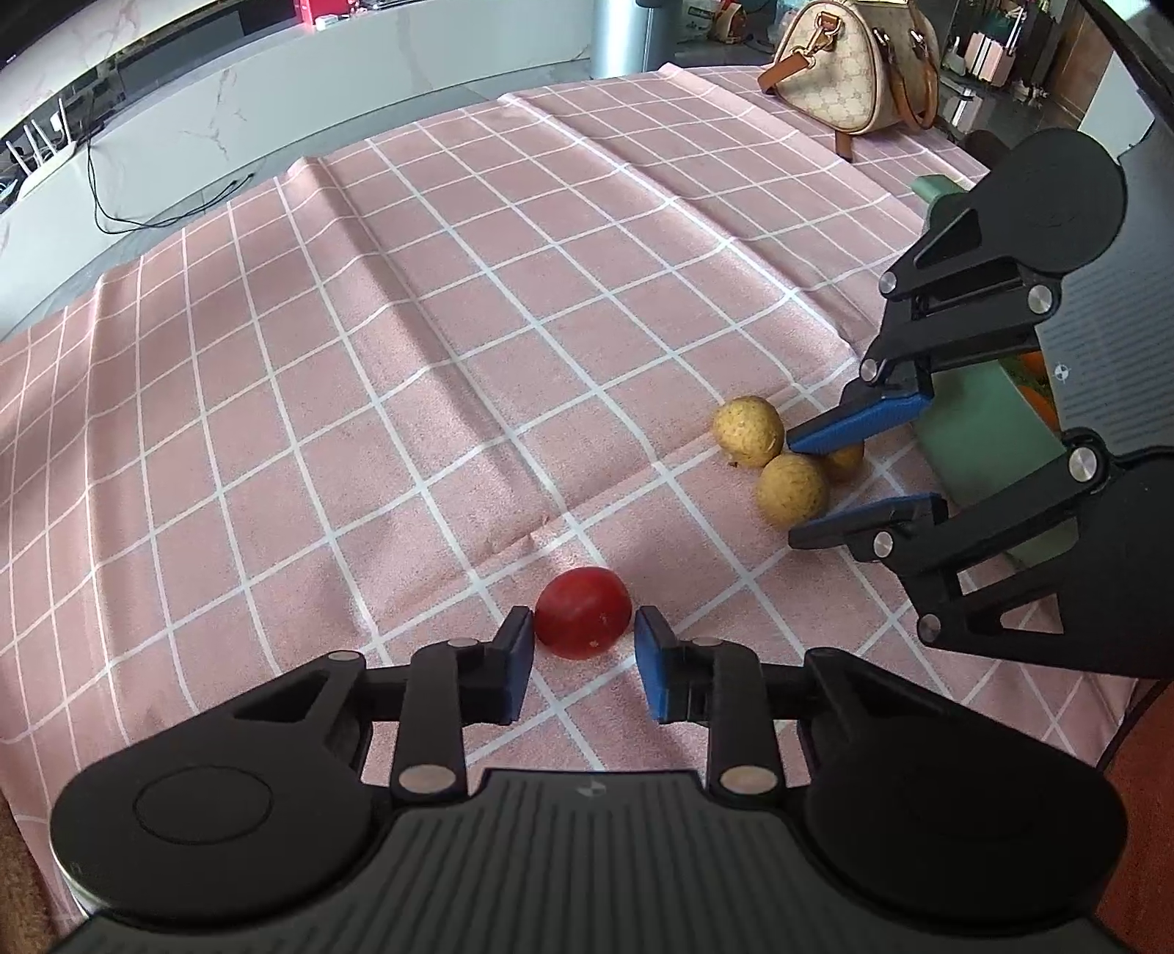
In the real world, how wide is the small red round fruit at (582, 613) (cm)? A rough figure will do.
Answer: 3
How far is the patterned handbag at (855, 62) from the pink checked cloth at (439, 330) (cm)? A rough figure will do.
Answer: 39
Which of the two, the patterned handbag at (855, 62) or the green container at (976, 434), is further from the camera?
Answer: patterned handbag
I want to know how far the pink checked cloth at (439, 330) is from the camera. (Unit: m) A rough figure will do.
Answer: 0.23
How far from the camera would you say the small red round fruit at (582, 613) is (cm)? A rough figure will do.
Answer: 15
